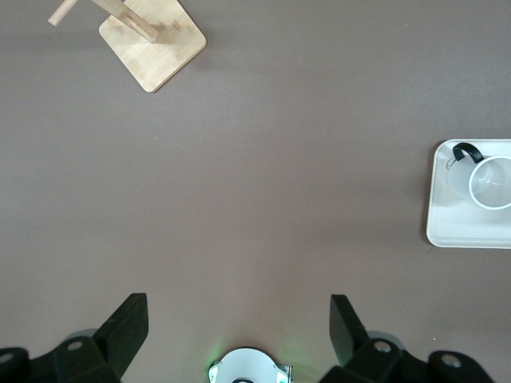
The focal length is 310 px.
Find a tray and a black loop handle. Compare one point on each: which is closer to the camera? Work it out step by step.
Tray: at (458, 223), depth ≈ 63.1 cm
Black loop handle: at (464, 147), depth ≈ 55.9 cm
Comparison: 55.9 < 63.1
Closer to the camera: black loop handle
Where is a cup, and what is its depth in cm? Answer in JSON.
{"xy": [492, 189], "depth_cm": 61.5}
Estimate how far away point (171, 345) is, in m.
0.75
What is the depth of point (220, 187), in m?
0.66
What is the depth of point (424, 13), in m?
0.57
